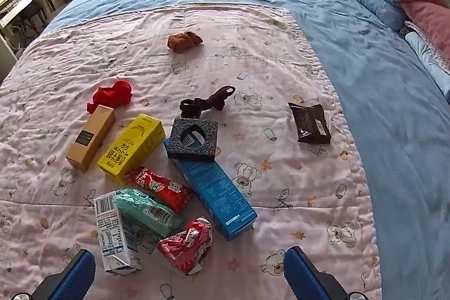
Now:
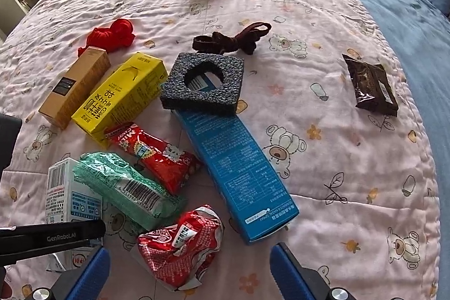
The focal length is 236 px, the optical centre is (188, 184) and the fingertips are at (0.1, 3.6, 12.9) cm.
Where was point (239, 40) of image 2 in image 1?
[212, 100]
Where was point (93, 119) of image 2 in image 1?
[116, 165]
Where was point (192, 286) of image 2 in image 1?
[197, 271]
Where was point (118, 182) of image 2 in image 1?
[144, 207]
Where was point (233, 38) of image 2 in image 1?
[208, 100]
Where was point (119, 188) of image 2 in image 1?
[145, 211]
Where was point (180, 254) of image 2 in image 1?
[190, 246]
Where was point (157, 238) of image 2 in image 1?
[173, 240]
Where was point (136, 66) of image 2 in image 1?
[142, 125]
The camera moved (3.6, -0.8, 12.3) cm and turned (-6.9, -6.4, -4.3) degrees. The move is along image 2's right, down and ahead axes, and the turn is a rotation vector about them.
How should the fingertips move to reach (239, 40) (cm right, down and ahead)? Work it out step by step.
In image 1: (212, 100)
Lens distortion: too large to triangulate
Estimated depth ≈ 25.8 cm
Right of the camera ≈ 6.6 cm
Down from the camera ≈ -18.7 cm
Offset = (right, down, depth) - fingertips = (6.6, -18.7, 25.8) - (0.1, 3.6, 12.9) = (6.5, -22.3, 12.9) cm
Between the fingers? no
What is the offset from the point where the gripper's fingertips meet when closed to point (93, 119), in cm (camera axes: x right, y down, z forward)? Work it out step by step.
In image 1: (116, 165)
Lens distortion: too large to triangulate
Estimated depth ≈ 23.8 cm
Right of the camera ≈ -10.4 cm
Down from the camera ≈ -7.2 cm
Offset = (right, down, depth) - fingertips = (-10.4, -7.2, 23.8) - (0.1, 3.6, 12.9) = (-10.5, -10.8, 10.9) cm
Between the fingers? no
